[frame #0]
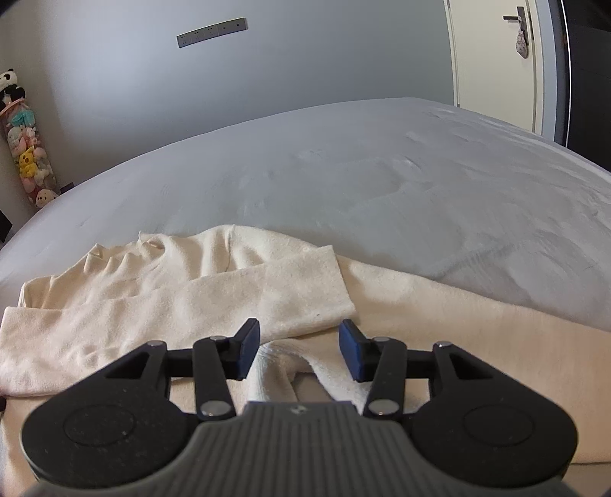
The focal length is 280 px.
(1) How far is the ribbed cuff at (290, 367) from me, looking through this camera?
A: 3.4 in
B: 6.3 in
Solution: B
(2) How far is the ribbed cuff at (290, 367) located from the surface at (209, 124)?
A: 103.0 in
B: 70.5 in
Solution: B
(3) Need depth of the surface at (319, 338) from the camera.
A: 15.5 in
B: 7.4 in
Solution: B
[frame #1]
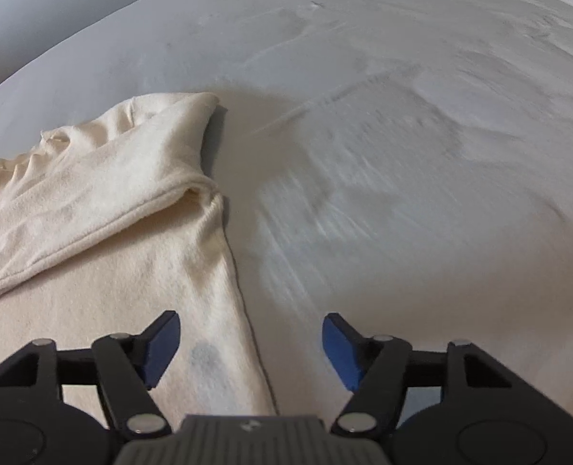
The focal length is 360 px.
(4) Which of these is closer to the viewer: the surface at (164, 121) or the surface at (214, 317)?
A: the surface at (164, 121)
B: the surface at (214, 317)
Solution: B
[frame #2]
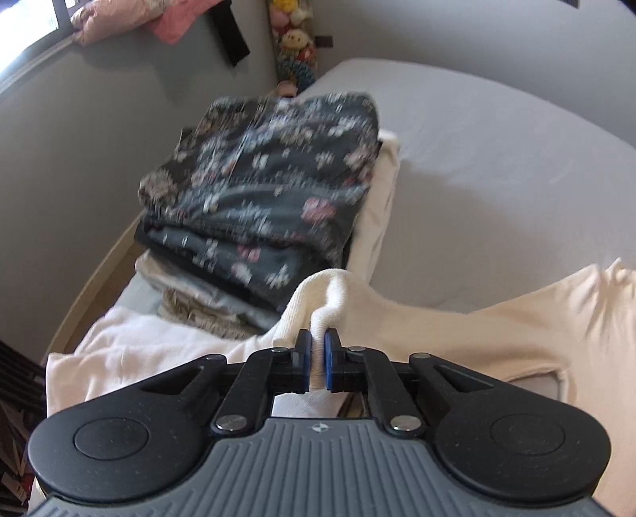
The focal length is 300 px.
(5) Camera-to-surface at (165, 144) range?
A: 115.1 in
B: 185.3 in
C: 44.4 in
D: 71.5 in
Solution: C
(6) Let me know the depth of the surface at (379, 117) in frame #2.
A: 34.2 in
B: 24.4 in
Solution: B
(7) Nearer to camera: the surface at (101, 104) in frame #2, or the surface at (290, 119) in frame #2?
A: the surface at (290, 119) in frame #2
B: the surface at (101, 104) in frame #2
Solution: A
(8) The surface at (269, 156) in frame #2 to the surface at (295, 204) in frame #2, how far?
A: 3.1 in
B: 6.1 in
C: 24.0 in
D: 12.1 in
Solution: A
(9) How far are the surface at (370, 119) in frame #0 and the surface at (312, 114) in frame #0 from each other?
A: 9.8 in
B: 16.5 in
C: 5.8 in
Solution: A
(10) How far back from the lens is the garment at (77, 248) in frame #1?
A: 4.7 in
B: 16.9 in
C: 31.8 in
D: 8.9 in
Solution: D
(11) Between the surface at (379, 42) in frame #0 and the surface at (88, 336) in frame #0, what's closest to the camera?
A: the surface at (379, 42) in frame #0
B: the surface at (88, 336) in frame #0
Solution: B
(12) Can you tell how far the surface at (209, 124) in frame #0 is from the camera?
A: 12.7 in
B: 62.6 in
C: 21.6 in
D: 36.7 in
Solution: B
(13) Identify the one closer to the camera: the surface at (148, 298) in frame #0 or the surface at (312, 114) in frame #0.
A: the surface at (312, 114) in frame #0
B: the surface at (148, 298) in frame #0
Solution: B
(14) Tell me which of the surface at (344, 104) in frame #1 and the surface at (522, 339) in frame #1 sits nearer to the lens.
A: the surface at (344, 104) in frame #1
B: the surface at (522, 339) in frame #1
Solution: B
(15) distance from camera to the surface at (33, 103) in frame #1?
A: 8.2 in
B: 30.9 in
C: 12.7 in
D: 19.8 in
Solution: D
